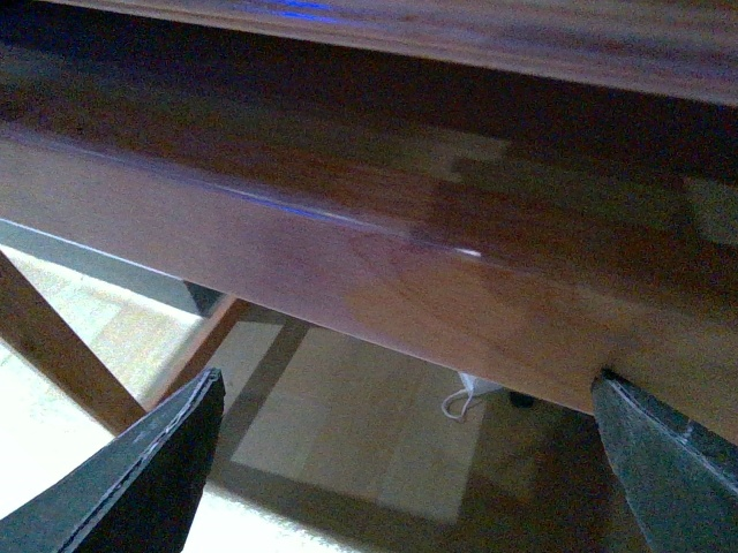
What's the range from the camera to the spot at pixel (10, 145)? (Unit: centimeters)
It's 13 cm away.
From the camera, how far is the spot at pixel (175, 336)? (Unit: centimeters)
Estimated at 99 cm.
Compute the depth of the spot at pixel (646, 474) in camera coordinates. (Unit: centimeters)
Its depth is about 8 cm.
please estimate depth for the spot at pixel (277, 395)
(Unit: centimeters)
The camera is 89 cm from the spot at pixel (277, 395).
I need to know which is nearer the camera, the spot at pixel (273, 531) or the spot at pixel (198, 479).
I'd say the spot at pixel (198, 479).
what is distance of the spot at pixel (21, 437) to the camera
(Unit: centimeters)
Roughly 83 cm from the viewpoint.
